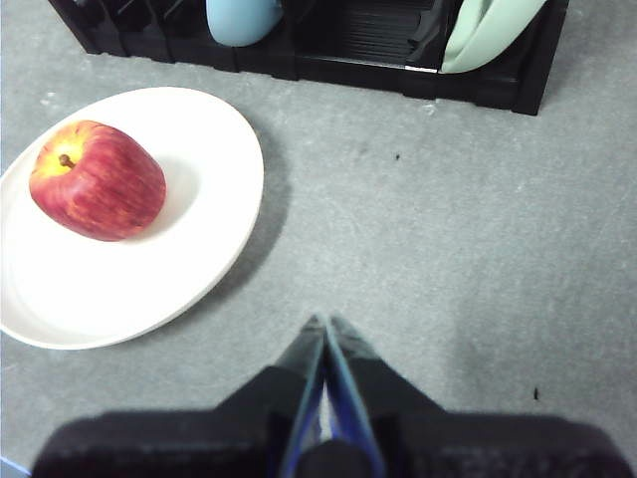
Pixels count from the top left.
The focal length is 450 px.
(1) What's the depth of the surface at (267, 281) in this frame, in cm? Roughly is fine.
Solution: approximately 28 centimetres
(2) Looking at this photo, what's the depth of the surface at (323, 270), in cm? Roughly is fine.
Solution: approximately 28 centimetres
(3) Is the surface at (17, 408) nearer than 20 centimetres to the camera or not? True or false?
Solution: false
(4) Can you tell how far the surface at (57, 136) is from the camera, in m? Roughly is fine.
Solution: approximately 0.27 metres
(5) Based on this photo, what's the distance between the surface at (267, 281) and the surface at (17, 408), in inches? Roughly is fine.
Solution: approximately 6 inches
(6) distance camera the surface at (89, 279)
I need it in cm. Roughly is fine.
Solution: approximately 29 centimetres
